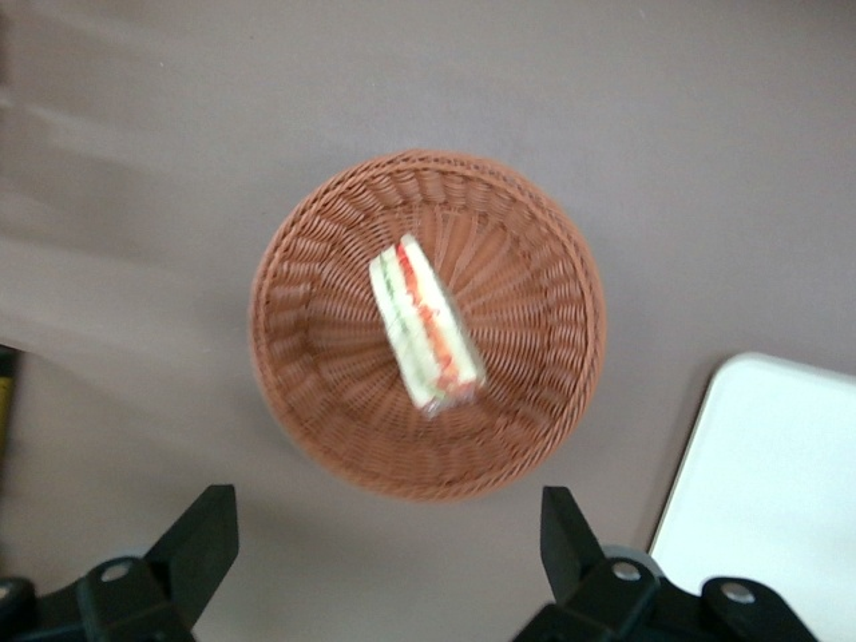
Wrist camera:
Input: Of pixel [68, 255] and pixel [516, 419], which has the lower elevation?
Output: Pixel [68, 255]
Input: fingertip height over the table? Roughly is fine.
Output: 0.32 meters
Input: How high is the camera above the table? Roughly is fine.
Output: 0.48 meters
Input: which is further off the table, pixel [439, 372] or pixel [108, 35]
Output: Pixel [439, 372]
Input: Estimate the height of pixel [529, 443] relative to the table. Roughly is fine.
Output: 0.05 meters
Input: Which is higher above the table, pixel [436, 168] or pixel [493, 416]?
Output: Pixel [436, 168]
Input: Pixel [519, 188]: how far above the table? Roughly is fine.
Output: 0.06 meters
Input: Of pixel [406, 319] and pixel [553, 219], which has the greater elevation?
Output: Pixel [406, 319]
